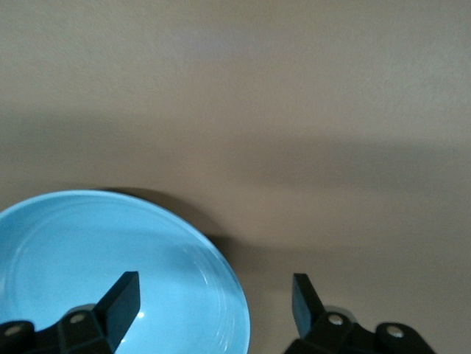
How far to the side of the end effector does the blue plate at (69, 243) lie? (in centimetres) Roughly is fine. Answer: 11 centimetres left.
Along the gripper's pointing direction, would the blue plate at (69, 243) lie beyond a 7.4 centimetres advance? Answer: No.
